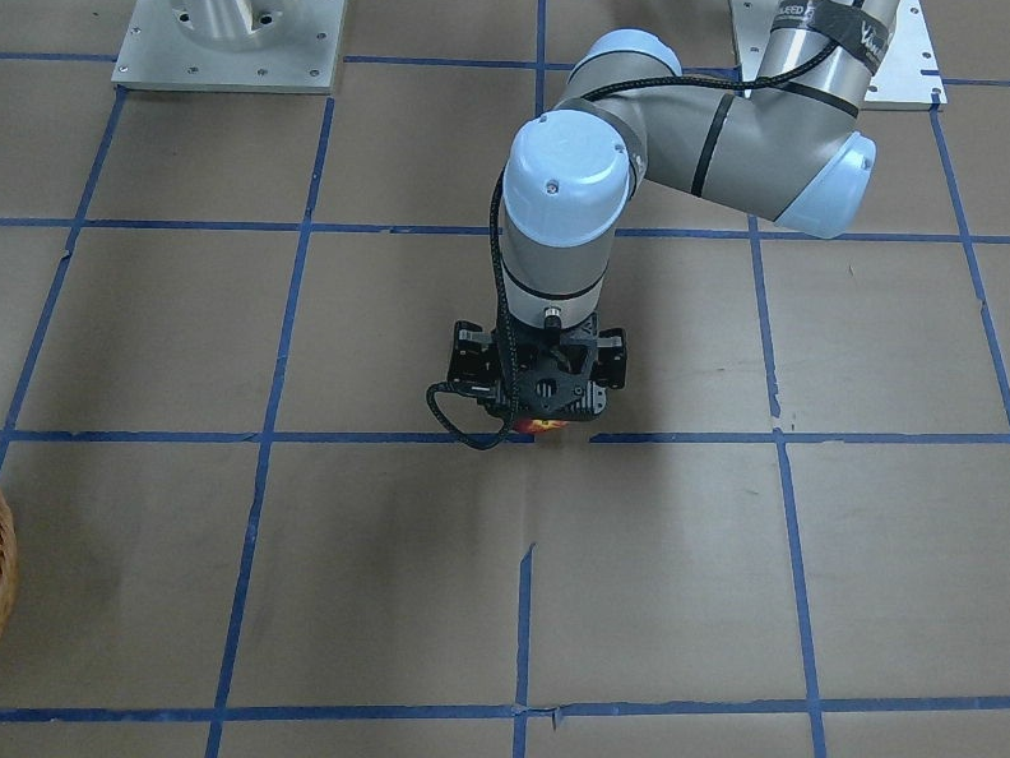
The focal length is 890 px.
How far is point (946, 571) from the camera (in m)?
0.807
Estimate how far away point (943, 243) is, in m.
0.987
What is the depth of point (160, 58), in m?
1.051
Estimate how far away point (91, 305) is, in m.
0.903
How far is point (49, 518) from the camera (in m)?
0.794
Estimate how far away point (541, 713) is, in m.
0.732
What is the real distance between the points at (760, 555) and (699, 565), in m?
0.057
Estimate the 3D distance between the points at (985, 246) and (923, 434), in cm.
25.0
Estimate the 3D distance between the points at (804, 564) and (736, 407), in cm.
16.0
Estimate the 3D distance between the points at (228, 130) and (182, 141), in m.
0.051
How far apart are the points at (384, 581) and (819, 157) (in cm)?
51.5
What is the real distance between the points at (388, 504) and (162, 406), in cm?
24.6
